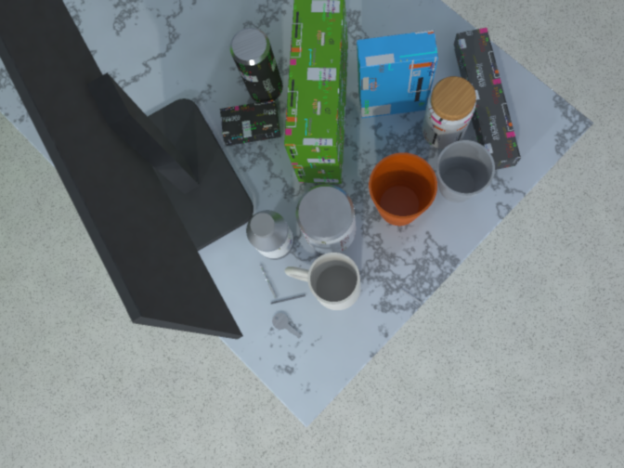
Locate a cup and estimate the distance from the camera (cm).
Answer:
[402, 188], 89.2 cm

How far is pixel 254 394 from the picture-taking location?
1.55 meters

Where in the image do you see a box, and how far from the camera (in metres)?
[317, 90], 0.762 metres

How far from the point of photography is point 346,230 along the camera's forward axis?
783mm

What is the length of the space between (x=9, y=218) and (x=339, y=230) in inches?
49.34

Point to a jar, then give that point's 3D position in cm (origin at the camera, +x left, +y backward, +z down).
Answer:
(448, 111), at (-17.3, -78.7, -15.4)

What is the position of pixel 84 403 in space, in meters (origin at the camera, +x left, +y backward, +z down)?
(0.573, -1.585, 0.426)

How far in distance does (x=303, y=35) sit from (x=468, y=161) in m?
0.28

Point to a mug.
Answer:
[331,279]

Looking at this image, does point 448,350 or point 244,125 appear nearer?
point 244,125

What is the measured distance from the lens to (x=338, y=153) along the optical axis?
31.51 inches

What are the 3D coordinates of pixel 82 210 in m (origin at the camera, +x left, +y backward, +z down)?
(0.155, -0.427, -0.016)

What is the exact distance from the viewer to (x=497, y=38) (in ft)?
5.50

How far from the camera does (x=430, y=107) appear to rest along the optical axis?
809 mm

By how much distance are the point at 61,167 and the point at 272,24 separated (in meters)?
0.61

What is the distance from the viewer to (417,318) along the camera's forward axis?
5.089 ft

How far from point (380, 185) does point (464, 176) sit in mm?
129

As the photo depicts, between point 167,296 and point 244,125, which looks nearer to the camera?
point 167,296

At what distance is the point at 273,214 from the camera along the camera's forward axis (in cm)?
81.6

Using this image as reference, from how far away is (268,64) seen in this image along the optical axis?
2.742 ft

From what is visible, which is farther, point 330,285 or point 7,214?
point 7,214
